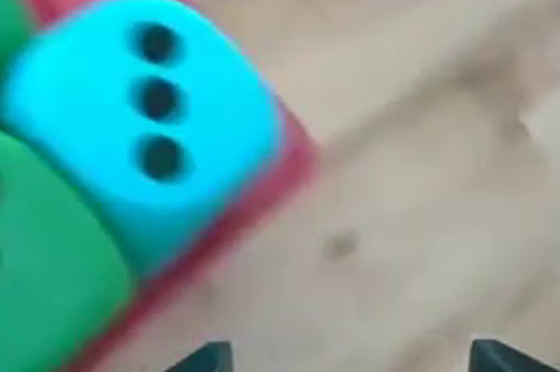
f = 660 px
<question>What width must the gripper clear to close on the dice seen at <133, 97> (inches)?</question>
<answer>around 3.2 inches</answer>
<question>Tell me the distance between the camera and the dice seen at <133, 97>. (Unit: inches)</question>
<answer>around 8.7 inches</answer>
